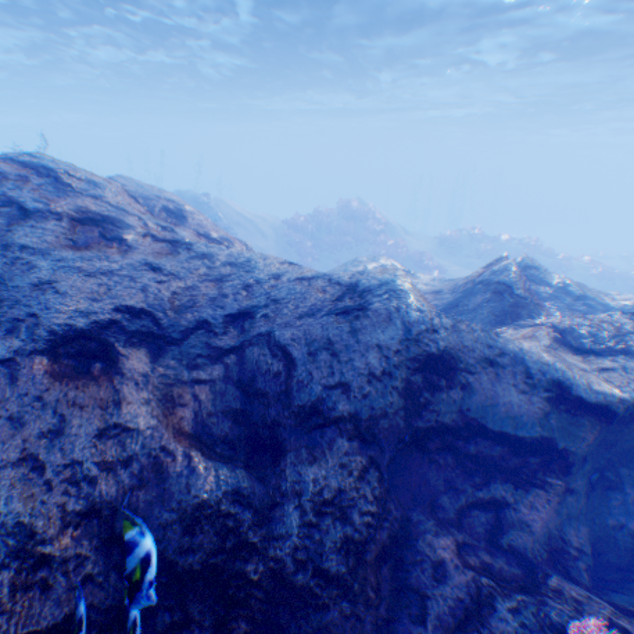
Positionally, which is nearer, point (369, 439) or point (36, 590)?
point (36, 590)

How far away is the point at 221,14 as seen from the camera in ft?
64.8

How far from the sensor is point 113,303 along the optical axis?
14.7ft

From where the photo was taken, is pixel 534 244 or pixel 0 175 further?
pixel 534 244

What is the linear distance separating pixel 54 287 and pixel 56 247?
25.4 inches

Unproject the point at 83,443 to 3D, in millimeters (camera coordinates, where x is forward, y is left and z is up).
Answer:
(3492, 1935, -1043)

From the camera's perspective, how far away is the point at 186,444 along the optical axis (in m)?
3.94

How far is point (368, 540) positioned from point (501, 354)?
2.75 m

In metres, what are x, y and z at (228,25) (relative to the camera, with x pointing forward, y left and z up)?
(21.17, 4.43, 14.27)

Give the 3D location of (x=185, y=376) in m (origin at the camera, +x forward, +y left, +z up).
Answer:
(4.42, 1.36, -0.61)

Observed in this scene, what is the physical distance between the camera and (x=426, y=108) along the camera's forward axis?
1681 inches

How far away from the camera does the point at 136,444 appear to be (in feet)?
12.1

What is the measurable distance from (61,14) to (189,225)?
1969cm

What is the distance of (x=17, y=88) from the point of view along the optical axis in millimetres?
36790

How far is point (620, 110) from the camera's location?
41307 mm

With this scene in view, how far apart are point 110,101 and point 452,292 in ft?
152

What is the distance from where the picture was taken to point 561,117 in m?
45.6

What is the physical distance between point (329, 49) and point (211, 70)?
950 centimetres

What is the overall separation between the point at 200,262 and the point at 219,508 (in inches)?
120

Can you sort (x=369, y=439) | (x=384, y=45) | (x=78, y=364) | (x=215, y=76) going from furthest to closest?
1. (x=215, y=76)
2. (x=384, y=45)
3. (x=369, y=439)
4. (x=78, y=364)

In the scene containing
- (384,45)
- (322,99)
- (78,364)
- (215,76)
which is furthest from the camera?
(322,99)

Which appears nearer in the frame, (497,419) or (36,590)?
(36,590)

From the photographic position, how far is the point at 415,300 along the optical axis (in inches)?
215
